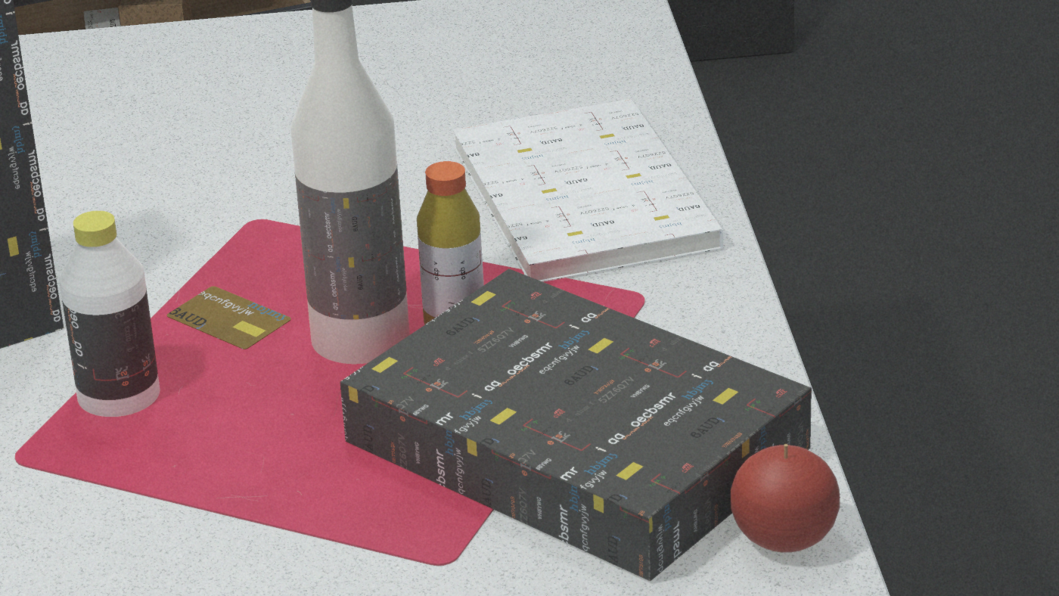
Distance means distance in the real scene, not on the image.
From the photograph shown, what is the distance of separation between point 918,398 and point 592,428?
4.396 feet

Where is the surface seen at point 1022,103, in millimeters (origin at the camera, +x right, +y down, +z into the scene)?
(683, -269, 3748)

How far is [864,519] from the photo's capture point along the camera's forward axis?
2.96m

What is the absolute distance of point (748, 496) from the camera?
180.6 centimetres

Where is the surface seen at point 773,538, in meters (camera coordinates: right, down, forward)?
(0.163, 0.161, 1.806)

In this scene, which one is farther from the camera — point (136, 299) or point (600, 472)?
point (136, 299)

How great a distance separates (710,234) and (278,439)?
0.41 meters

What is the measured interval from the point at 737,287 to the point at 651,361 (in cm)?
20.7

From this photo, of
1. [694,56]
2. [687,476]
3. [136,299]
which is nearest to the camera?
[687,476]

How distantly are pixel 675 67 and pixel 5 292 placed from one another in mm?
684

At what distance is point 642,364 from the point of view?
1937 millimetres

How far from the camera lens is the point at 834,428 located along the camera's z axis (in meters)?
3.10

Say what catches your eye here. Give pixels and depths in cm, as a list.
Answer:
- book (585, 190): 222.3 cm
- bottle (448, 240): 203.3 cm

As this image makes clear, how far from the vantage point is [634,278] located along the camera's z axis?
7.029 feet

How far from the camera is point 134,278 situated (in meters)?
1.96

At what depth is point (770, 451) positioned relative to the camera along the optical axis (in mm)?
1823

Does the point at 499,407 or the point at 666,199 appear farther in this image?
the point at 666,199

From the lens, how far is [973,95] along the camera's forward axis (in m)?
3.77
